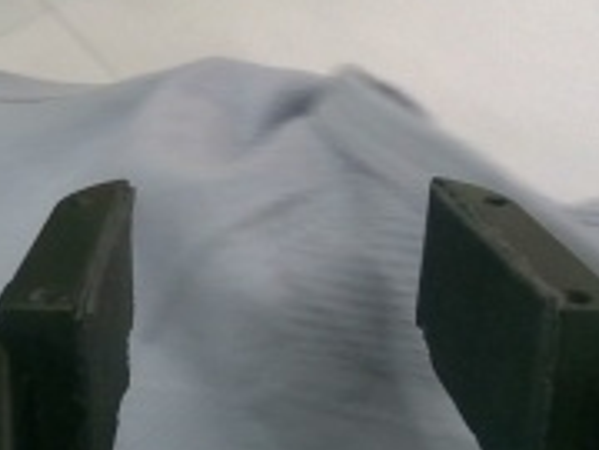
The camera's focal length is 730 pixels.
Q: The garment seen at [257, 181] closer than 40 cm to the lens?
A: Yes.
Q: How far from the camera would you say point [171, 158] is?
A: Roughly 19.1 cm.
Q: Compare point [251, 378] with point [597, 431]: which one is closer to the camera?
A: Point [597, 431].
